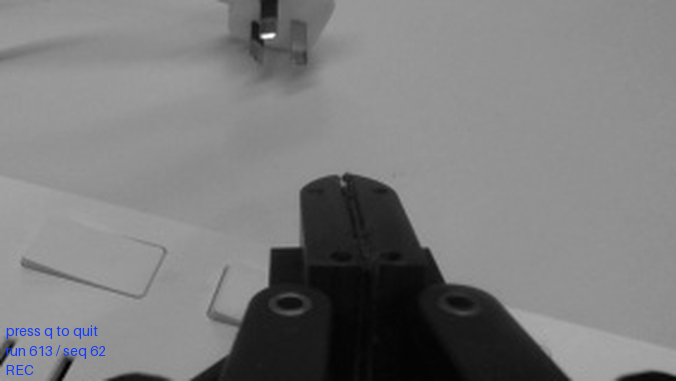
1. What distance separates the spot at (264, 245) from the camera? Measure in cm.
12.3
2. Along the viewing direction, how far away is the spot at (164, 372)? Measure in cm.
10.0
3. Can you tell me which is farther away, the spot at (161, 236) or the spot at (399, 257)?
spot at (161, 236)
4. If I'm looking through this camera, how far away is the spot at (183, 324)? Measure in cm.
10.7
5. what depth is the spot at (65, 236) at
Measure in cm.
11.4
